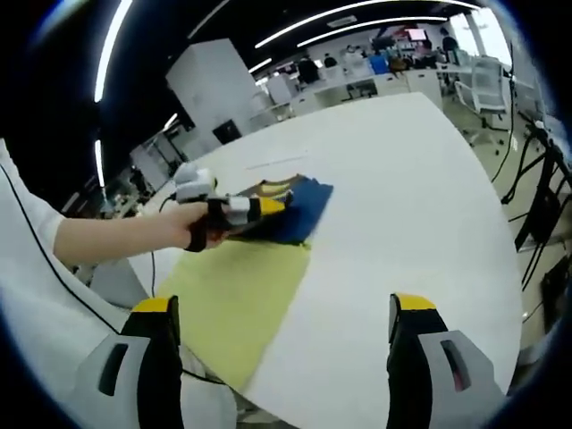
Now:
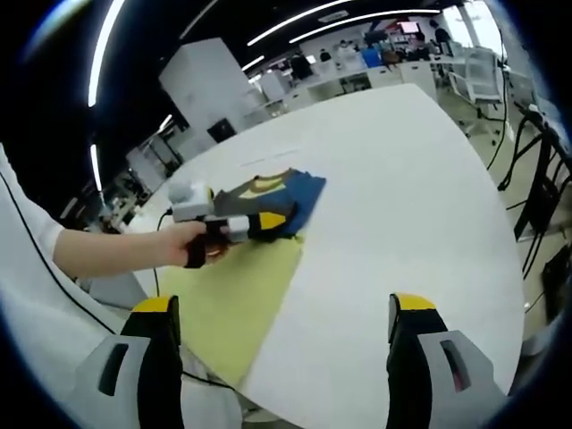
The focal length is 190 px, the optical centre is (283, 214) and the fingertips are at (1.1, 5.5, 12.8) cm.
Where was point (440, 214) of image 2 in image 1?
[444, 224]
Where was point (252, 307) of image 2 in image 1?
[258, 311]
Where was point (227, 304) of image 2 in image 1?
[232, 305]
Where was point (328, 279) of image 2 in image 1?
[335, 286]
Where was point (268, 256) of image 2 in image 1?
[276, 260]
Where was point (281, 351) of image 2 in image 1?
[286, 355]
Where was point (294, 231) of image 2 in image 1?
[302, 237]
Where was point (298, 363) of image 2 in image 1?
[302, 367]
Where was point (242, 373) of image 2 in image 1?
[247, 376]
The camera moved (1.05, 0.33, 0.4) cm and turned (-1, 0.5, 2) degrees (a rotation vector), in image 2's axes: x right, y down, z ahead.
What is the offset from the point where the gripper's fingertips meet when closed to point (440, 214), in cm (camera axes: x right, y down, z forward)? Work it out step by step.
In image 1: (444, 224)
Lens distortion: too large to triangulate
Estimated depth: about 19.4 cm
Right of the camera: about 21.5 cm
Down from the camera: about -0.1 cm
From the fingertips = (right, down, depth) - fingertips = (21.5, -0.1, 19.4) - (1.1, 5.5, 12.8) = (20.4, -5.6, 6.6) cm
Would the fingertips close on that exact spot? no
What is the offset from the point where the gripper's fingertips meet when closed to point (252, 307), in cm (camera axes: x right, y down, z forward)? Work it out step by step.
In image 1: (258, 311)
Lens distortion: small
With the camera's turn undone = (258, 311) rotated by (1, -0.5, -2) degrees = (260, 308)
Shift in x = 260 - 252 = 8 px, too small to triangulate
Estimated depth: about 24.3 cm
Right of the camera: about -4.4 cm
Down from the camera: about 13.2 cm
From the fingertips = (right, down, depth) - fingertips = (-4.4, 13.2, 24.3) - (1.1, 5.5, 12.8) = (-5.5, 7.7, 11.5) cm
Would the fingertips close on that exact spot? no
